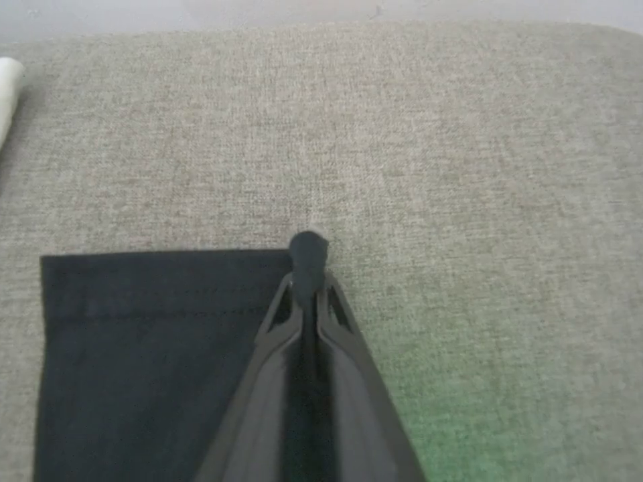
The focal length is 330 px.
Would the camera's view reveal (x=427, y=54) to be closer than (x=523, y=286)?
No

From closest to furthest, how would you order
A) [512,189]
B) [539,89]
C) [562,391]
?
[562,391] < [512,189] < [539,89]

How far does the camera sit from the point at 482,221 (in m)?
0.128

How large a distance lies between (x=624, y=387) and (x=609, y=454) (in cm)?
2.3

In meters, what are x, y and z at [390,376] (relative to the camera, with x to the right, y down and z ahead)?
(0.021, 0.043, 0.105)

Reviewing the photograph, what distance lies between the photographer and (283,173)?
0.128 metres

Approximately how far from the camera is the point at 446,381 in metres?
0.106

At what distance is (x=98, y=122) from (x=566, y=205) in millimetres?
195

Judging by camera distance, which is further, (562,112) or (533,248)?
(562,112)

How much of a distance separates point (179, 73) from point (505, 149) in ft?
0.483

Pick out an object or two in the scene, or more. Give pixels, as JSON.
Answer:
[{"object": "cuff", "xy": [151, 268]}]

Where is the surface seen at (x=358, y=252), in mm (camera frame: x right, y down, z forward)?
(13, 4, 118)

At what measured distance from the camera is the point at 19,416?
93mm

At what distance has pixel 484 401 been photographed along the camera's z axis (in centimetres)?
10.6

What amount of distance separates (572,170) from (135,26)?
27.2cm

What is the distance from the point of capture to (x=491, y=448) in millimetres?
102

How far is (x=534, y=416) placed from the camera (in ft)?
0.347

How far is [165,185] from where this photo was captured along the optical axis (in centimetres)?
12.3
